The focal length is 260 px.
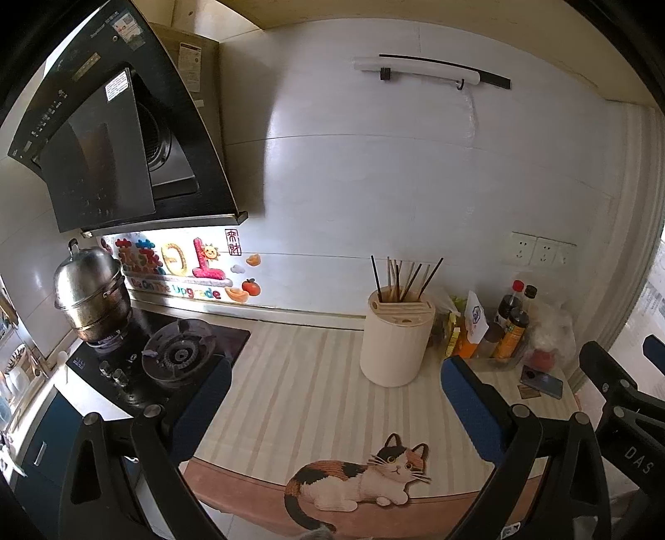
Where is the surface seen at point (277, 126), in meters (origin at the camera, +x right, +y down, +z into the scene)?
(-0.120, -0.324, 0.463)

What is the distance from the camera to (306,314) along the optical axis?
715 millimetres

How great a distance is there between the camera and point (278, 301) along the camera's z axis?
2.335 ft

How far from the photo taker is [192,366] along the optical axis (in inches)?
21.28

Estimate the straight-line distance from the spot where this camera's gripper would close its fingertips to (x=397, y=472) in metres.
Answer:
0.416

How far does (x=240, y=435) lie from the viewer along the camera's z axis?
0.426 m

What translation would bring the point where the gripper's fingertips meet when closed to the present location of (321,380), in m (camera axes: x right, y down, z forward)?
(-0.029, 0.200, 0.431)

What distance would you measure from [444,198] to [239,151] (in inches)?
18.42

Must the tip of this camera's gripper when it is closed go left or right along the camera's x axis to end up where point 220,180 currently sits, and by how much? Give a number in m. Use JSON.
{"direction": "left", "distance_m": 0.224}

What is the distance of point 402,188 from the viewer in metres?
0.511

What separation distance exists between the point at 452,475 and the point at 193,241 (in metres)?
0.841

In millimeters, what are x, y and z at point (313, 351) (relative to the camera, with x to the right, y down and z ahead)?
(-54, 185, 643)

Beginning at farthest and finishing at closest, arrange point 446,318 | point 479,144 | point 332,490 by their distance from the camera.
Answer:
point 446,318
point 479,144
point 332,490

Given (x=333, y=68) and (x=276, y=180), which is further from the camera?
(x=276, y=180)

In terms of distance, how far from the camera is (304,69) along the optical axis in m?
0.390

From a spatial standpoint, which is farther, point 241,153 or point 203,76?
point 241,153

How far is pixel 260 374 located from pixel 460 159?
666mm

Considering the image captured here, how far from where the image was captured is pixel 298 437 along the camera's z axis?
0.436 m

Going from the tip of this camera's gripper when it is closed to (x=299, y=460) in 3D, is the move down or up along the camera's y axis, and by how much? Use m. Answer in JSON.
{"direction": "down", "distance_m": 0.306}

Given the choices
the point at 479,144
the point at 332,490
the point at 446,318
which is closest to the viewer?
the point at 332,490

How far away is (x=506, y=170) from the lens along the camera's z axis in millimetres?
443

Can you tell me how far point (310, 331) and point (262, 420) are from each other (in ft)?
0.966

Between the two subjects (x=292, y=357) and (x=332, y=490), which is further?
(x=292, y=357)

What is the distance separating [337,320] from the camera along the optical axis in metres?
0.707

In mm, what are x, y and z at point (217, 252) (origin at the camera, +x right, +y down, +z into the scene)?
(-322, -73, 651)

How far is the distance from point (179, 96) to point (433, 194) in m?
0.535

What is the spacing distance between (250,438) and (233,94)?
0.729 metres
